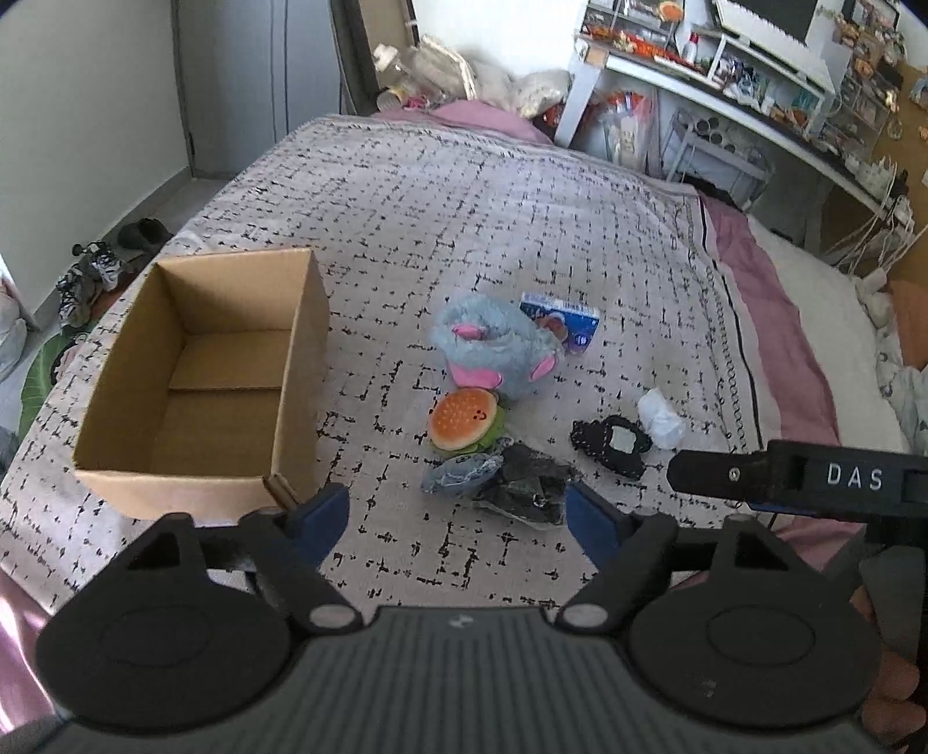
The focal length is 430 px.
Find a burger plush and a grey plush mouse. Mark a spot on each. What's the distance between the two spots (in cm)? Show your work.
Burger plush: at (464, 421), depth ≈ 30.7 cm
Grey plush mouse: at (493, 348), depth ≈ 31.0 cm
Offset across the image ≈ 5.6 cm
Depth offset = 31.0 − 30.7 = 0.3 cm
Straight-line distance = √(offset across the image² + depth offset²) = √(5.6² + 0.3²) = 5.6 cm
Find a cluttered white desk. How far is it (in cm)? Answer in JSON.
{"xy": [725, 76], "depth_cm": 68.1}
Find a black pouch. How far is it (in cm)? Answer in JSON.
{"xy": [609, 444], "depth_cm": 31.9}
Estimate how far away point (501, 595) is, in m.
0.261
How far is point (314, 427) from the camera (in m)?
0.297
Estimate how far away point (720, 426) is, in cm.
37.4
